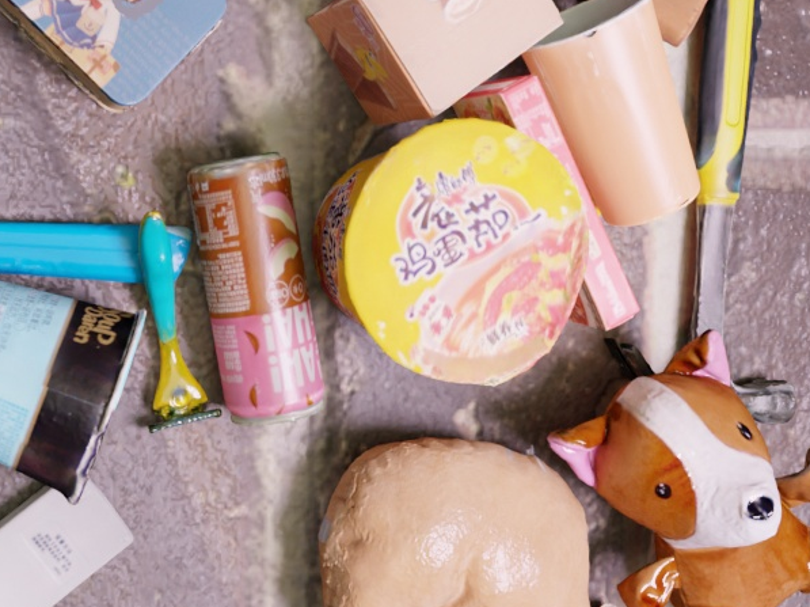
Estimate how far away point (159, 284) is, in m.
0.680
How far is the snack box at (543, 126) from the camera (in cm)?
73.1
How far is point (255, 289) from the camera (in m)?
0.671
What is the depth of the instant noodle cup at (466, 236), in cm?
69.7
